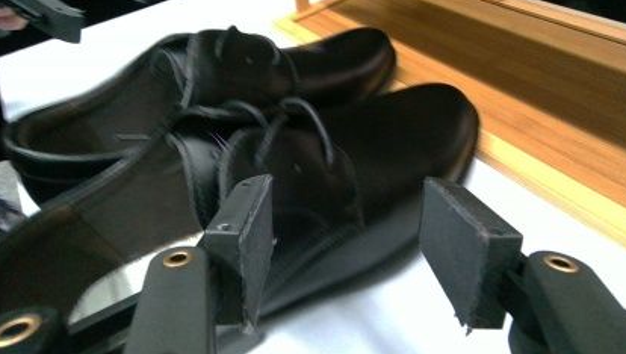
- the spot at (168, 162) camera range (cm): 16.9
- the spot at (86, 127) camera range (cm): 18.9
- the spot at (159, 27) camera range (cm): 44.4
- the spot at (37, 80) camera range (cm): 39.6
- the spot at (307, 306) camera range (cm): 19.3
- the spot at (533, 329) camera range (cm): 6.2
